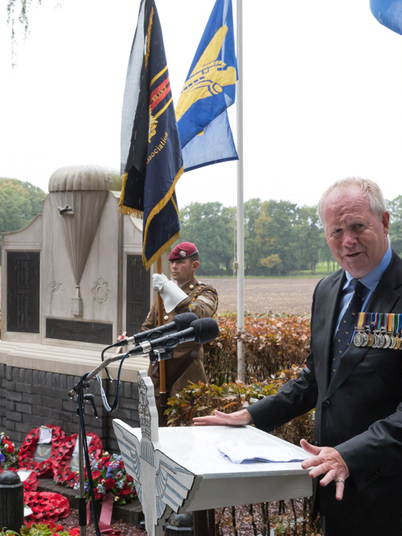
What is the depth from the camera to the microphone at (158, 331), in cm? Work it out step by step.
Edges: (107, 349), (194, 314)
Physical span across the view ≈ 33.0 cm
Span in pixels = sqrt((194 - 107)^2 + (349 - 314)^2) = 94 px
Focal length ≈ 690 px
Depth = focal length * physical span / span in pixels = 690 * 33.0 / 94 = 242.2 cm
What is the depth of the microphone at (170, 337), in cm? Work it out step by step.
Edges: (129, 351), (219, 332)
Physical span across the view ≈ 30.8 cm
Span in pixels = sqrt((219 - 129)^2 + (351 - 332)^2) = 92 px
Depth = focal length * physical span / span in pixels = 690 * 30.8 / 92 = 231.0 cm
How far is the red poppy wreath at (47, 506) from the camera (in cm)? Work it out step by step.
Edges: (24, 503), (69, 503)
Physical span across the view ≈ 32.1 cm
Span in pixels = 69 - 24 = 45 px
Depth = focal length * physical span / span in pixels = 690 * 32.1 / 45 = 492.2 cm
